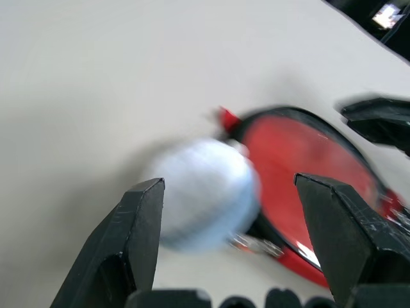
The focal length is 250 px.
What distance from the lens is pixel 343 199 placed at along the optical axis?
0.075m

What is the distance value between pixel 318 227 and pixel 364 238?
0.024 m

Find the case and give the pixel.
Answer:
(301, 167)

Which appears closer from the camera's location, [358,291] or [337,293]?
[358,291]

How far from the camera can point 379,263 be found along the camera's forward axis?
0.202ft

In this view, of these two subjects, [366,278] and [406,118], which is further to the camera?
[406,118]

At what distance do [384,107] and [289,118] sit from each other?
0.313 feet

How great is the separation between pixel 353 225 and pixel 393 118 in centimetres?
15.9

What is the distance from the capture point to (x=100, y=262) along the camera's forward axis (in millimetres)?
59

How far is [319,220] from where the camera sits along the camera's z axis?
0.284 feet

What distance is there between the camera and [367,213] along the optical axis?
0.228 ft

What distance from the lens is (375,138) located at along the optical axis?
0.198m

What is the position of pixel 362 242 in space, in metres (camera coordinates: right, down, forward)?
(0.041, 0.023, 0.064)

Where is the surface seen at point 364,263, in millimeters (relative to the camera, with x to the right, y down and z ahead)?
(41, 28, 63)

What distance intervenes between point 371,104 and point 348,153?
104 millimetres

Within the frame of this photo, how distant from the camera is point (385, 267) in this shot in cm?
6.1

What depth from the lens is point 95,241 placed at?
64 mm
